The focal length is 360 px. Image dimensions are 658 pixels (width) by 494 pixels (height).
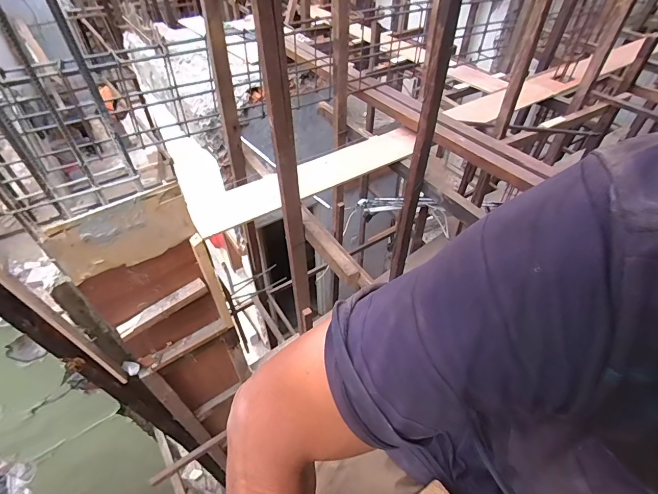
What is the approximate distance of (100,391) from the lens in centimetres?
143.6

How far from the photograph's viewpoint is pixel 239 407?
28.7 centimetres

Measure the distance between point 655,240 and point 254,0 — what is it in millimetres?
926

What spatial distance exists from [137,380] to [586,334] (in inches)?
66.15

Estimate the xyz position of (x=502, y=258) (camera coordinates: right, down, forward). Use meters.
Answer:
(0.076, 0.005, 0.158)

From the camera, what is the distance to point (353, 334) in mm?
220

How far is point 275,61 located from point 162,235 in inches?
26.61

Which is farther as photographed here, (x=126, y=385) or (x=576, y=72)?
(x=576, y=72)

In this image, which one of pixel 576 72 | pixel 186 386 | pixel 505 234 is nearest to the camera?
pixel 505 234

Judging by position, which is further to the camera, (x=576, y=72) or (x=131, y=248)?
(x=576, y=72)

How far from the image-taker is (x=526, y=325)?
14.8cm

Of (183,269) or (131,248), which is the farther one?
(183,269)

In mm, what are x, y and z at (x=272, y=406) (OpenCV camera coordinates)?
(-40, 114, 258)

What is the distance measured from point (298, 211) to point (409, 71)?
1.472m

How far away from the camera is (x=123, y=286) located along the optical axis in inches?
47.86

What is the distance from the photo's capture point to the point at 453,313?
16.7 cm

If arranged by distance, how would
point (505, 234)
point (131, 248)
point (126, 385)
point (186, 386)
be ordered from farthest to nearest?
point (186, 386)
point (126, 385)
point (131, 248)
point (505, 234)

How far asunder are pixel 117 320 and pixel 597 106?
7.916ft

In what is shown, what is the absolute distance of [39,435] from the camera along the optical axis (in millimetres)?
1392

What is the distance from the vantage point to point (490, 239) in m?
0.168

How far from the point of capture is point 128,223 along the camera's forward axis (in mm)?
1112

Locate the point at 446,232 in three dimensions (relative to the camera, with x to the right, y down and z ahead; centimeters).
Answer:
(81.3, -10.1, 249.5)

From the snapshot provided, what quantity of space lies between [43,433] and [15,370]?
1.331 ft
